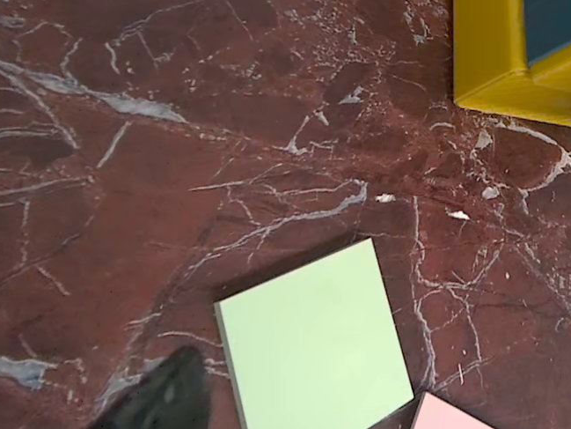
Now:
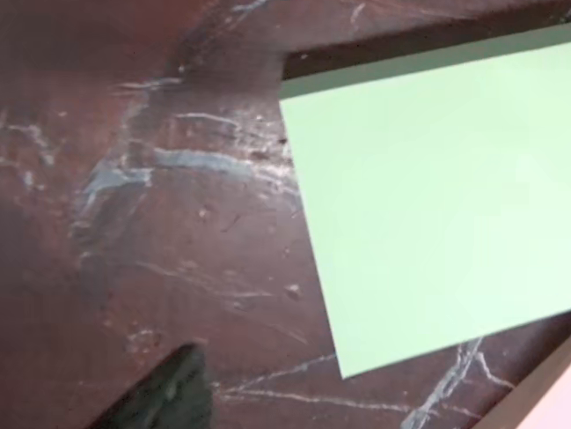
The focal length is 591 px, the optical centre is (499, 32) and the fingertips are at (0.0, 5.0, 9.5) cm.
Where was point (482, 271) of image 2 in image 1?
[337, 395]
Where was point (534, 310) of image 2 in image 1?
[372, 419]
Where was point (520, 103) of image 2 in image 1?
[339, 285]
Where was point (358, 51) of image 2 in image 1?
[253, 277]
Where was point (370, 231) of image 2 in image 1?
[271, 378]
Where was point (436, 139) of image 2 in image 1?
[300, 312]
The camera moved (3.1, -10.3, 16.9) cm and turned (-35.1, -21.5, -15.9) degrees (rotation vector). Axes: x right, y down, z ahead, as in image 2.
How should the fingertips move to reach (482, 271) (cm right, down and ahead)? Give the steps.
In image 1: (337, 395)
Lens distortion: small
With the camera's turn undone = (337, 395) rotated by (35.1, 21.5, 15.9) degrees = (542, -28)
Shift in y = -28 - 271 = -299 px
Pixels from centre = -28 - 32 = -60 px
Depth = (focal length * move down - pixels from centre * move ahead) / shift = (591 * (-10.3) - (-60) * 16.9) / (-299) = (-6087.3 - (-1014)) / (-299) = -5073.3 / (-299) = 17.0 cm
Right of the camera ~ -0.5 cm
Down from the camera ~ 6.4 cm
From the fingertips = (right, down, depth) - fingertips = (-0.5, 6.4, 17.0) - (0.0, 5.0, 9.5) = (-0.5, 1.4, 7.5) cm
If I closed now, would that point be between the fingertips? no
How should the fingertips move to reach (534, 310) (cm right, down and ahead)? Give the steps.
In image 1: (372, 419)
Lens distortion: small
With the camera's turn undone = (372, 419) rotated by (35.1, 21.5, 15.9) degrees = (565, -1)
Shift in y = -1 - 310 = -311 px
Pixels from centre = -1 - 32 = -33 px
Depth = (focal length * move down - pixels from centre * move ahead) / shift = (591 * (-10.3) - (-33) * 16.9) / (-311) = (-6087.3 - (-557.7)) / (-311) = -5529.6 / (-311) = 17.8 cm
Right of the camera ~ 1.1 cm
Down from the camera ~ 7.8 cm
From the fingertips = (right, down, depth) - fingertips = (1.1, 7.8, 17.8) - (0.0, 5.0, 9.5) = (1.1, 2.8, 8.3) cm
If I closed now, would that point be between the fingertips? no
